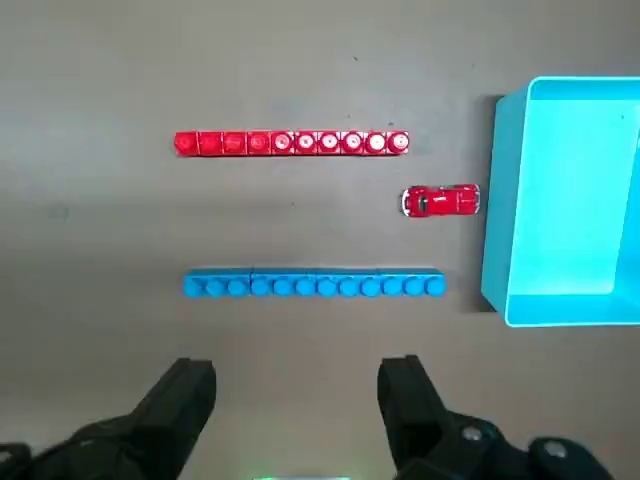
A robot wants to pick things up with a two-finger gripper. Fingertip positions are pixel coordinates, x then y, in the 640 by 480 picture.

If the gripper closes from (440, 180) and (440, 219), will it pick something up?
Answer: Yes

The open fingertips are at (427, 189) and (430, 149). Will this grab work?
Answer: No

